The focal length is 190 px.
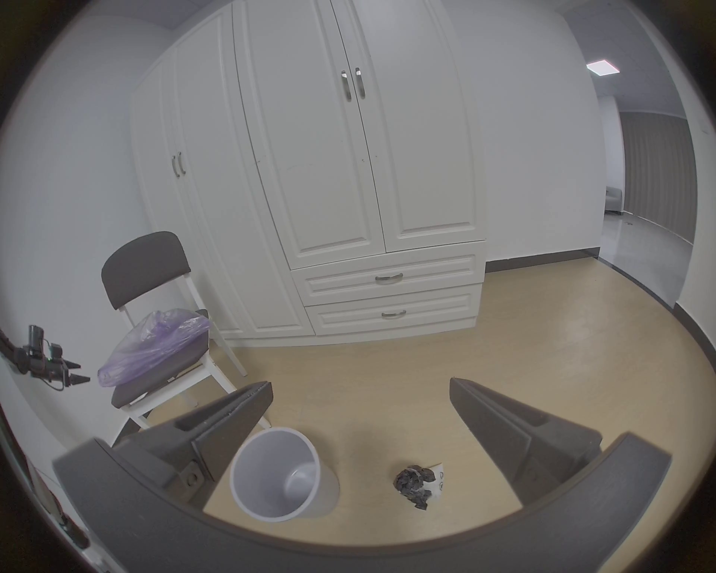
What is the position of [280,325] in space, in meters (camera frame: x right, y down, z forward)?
(-0.401, 0.198, 0.946)

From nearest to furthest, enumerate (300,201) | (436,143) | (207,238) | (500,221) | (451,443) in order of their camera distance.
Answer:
(451,443) < (436,143) < (300,201) < (207,238) < (500,221)

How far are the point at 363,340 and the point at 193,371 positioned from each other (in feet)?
2.408

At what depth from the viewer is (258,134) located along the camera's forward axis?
52.6 cm

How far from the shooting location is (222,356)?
1.046 metres

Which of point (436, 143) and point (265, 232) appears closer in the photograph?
point (436, 143)

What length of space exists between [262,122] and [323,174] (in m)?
0.308

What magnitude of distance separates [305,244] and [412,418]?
2.433 ft

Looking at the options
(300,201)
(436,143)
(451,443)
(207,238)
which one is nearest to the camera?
(451,443)

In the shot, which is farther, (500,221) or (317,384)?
(500,221)

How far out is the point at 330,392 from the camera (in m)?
0.733

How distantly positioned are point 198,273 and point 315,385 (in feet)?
2.695

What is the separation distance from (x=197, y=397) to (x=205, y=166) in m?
1.124

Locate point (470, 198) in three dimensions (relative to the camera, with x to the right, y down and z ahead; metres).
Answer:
(0.395, -0.312, 0.588)

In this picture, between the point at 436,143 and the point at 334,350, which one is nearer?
the point at 436,143

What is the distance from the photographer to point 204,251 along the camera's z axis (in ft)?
2.522

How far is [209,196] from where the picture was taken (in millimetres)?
641

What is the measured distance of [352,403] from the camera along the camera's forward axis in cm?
66.7

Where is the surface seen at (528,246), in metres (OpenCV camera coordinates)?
(1.278, -0.302, 1.143)

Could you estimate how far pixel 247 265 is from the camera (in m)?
0.787

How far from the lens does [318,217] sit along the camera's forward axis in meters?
0.672

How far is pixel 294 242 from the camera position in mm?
724

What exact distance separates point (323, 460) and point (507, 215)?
1.645m
